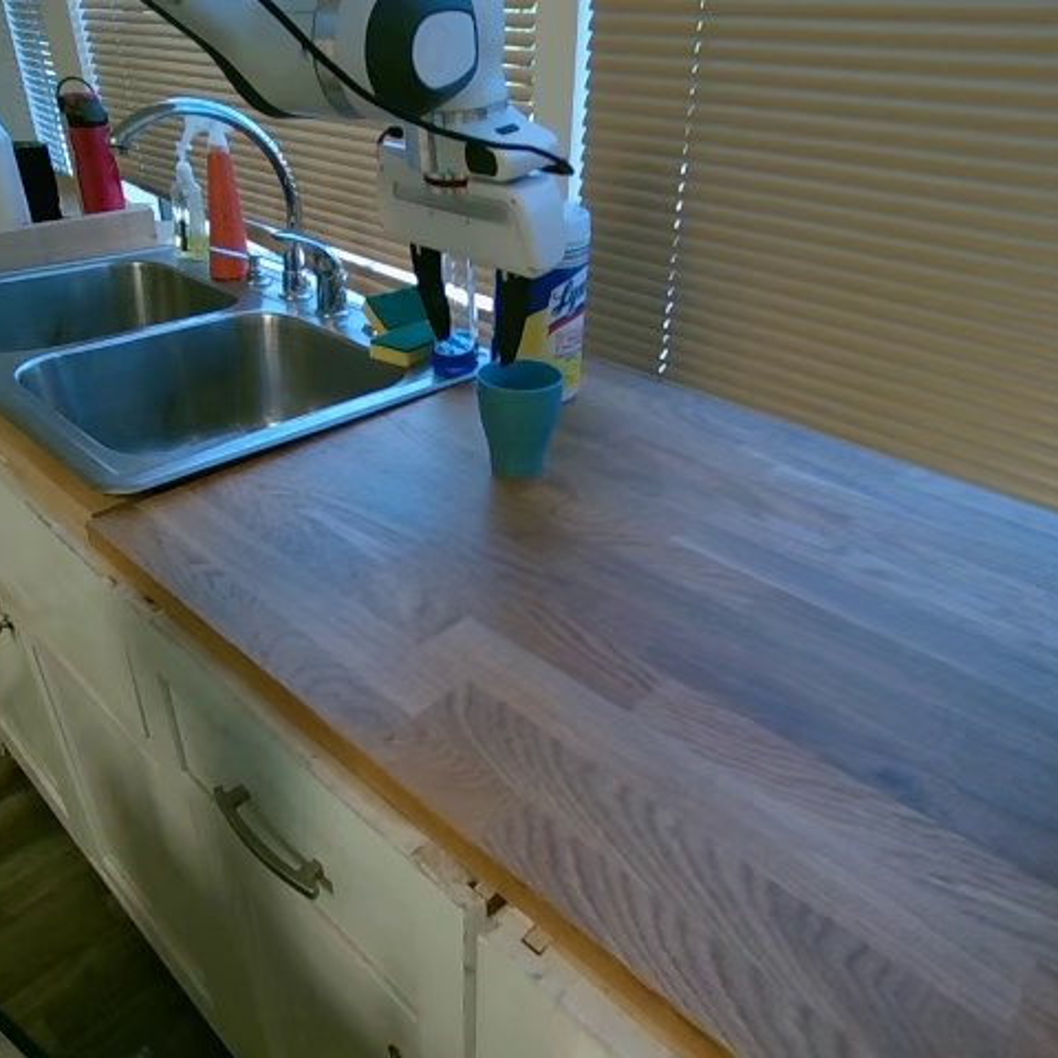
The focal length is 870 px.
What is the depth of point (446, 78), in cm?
58.8
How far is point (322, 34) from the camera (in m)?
0.562
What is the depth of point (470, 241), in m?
0.726
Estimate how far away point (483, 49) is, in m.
0.633
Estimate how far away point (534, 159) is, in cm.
65.0
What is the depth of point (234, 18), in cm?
58.8
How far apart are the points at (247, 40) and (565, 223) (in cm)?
26.3
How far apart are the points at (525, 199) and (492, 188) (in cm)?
3.0
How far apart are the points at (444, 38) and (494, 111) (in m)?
0.094
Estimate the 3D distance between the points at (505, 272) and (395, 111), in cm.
17.3
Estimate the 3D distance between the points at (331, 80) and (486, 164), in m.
0.129
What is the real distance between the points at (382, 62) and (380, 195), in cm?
22.8
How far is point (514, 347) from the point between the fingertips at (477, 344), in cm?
5.1
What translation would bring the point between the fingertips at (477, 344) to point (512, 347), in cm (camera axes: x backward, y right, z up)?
4.0, 3.1, -1.0
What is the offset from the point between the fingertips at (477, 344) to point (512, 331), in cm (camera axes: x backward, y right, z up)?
5.3, 3.1, 0.0
